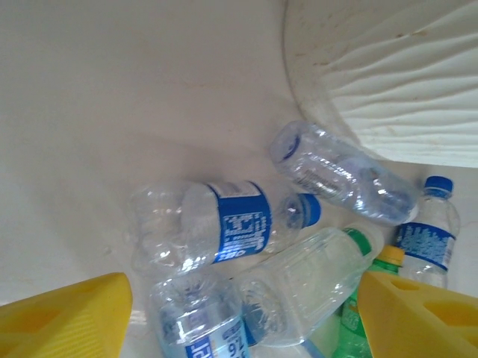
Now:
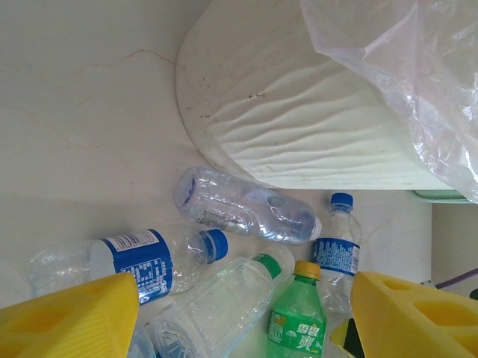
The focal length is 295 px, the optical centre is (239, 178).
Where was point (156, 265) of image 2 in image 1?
[257, 219]
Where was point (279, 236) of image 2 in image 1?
[375, 212]
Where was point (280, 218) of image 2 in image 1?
[381, 192]
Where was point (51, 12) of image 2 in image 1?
out of view
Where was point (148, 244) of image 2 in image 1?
[249, 195]
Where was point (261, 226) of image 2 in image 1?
[358, 197]
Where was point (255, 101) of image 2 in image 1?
[405, 41]
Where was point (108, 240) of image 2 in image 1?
[210, 185]
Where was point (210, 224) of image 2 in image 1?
[307, 186]
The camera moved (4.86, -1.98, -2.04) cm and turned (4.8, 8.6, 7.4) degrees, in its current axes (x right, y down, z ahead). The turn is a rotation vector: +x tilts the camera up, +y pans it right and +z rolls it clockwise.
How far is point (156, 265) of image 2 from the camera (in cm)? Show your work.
Match in image 1: (257, 219)
Lens distortion: small
With the camera's turn undone = (257, 219) rotated by (-4.8, -8.6, -7.4) degrees = (220, 245)
Disparity in x = 220 - 156 = 64 px
Pixels from centre = 220 - 239 = -19 px
Depth = (focal length * move right - pixels from centre * move ahead) / disparity = (295 * 4.86 - (-19) * (-2.04)) / 64 = (1433.7 - 38.76) / 64 = 1394.94 / 64 = 21.8 cm
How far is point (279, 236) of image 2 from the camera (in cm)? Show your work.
Match in image 1: (375, 212)
Lens distortion: small
With the camera's turn undone = (375, 212) rotated by (-4.8, -8.6, -7.4) degrees = (330, 220)
Disparity in x = 330 - 279 = 51 px
Pixels from centre = 330 - 239 = 91 px
Depth = (focal length * move right - pixels from centre * move ahead) / disparity = (295 * 4.86 - 91 * (-2.04)) / 51 = (1433.7 - (-185.64)) / 51 = 1619.34 / 51 = 31.8 cm
